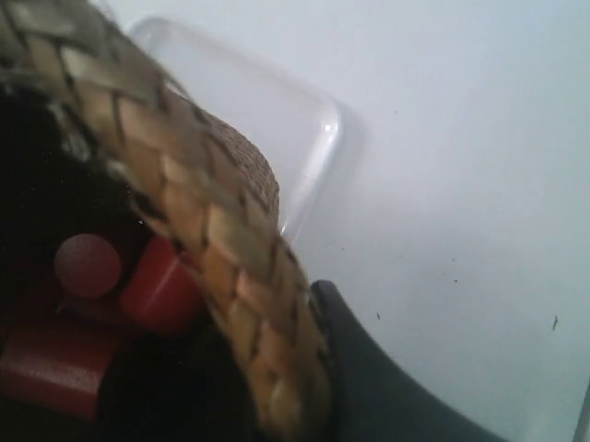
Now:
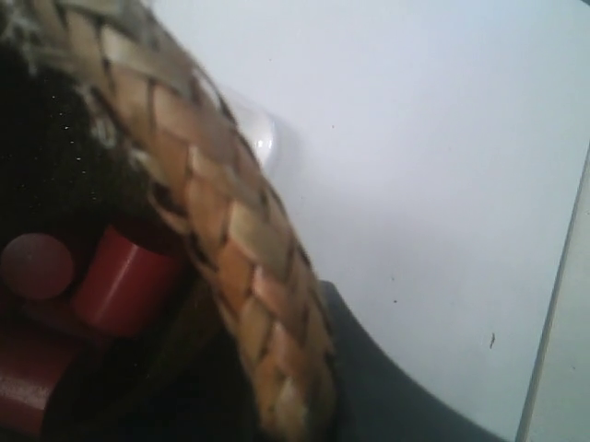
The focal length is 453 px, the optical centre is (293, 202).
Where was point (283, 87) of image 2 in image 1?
[348, 77]
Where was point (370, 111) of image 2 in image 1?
[432, 98]
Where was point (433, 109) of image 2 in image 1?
[496, 95]
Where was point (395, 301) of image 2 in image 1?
[455, 281]
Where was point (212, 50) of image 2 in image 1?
[283, 43]
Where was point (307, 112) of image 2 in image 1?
[371, 100]
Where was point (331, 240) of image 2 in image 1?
[393, 221]
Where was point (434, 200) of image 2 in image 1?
[496, 184]
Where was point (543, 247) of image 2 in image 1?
out of view
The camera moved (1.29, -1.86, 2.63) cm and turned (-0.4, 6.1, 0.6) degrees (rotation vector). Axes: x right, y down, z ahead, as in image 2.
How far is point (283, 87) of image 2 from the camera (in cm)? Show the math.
Same point in image 1: (348, 77)
Lens distortion: small
Without the rotation = (348, 77) rotated by (0.4, -6.1, -0.6) degrees = (298, 74)
Disparity in x = 298 - 283 = 15 px
Pixels from centre = 298 - 293 = 5 px
Depth = (focal length * move right - pixels from centre * move ahead) / disparity = (453 * 1.29 - 5 * 2.63) / 15 = (584.37 - 13.15) / 15 = 571.22 / 15 = 38.1 cm
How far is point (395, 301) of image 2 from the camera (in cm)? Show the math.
Same point in image 1: (455, 281)
Lens distortion: small
Without the rotation = (455, 281) rotated by (0.4, -6.1, -0.6) degrees = (403, 274)
Disparity in y = 274 - 301 = -27 px
Pixels from centre = 274 - 202 = 72 px
Depth = (focal length * move down - pixels from centre * move ahead) / disparity = (453 * (-1.86) - 72 * 2.63) / (-27) = (-842.58 - 189.36) / (-27) = -1031.94 / (-27) = 38.2 cm
